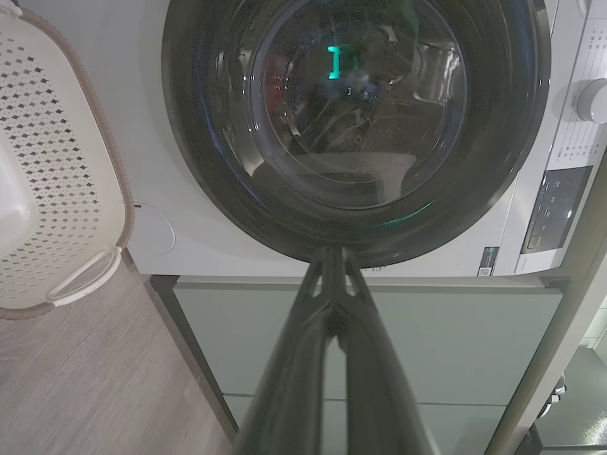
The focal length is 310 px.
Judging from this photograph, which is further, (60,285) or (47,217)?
(47,217)

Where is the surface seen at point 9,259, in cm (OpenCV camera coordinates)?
(-38.3, 4.2, 43.4)

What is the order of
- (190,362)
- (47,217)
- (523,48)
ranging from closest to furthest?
(523,48) < (47,217) < (190,362)

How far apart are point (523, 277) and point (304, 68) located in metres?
0.545

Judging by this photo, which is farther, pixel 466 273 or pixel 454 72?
pixel 466 273

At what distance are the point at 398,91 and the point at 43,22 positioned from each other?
42.0 cm

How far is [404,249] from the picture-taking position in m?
0.482

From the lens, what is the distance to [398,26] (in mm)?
364

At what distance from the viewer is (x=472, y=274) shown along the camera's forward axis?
53.1 centimetres

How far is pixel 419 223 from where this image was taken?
46.0 centimetres

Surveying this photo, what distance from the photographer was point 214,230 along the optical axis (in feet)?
1.870

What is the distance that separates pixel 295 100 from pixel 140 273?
1.753ft

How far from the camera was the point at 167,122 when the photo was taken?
1.563 ft

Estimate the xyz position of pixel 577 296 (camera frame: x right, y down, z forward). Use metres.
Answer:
(0.509, 0.131, 0.513)

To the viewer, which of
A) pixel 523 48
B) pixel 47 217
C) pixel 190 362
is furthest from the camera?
pixel 190 362

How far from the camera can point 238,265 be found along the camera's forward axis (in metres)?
0.606

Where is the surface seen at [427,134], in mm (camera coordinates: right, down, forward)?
(177, -134, 422)

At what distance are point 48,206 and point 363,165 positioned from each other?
0.466 meters

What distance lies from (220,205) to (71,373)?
39.6cm

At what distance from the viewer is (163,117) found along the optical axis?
47.2cm

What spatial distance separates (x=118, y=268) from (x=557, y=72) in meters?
0.816

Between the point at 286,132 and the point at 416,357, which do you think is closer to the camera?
the point at 286,132

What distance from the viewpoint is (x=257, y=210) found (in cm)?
49.1
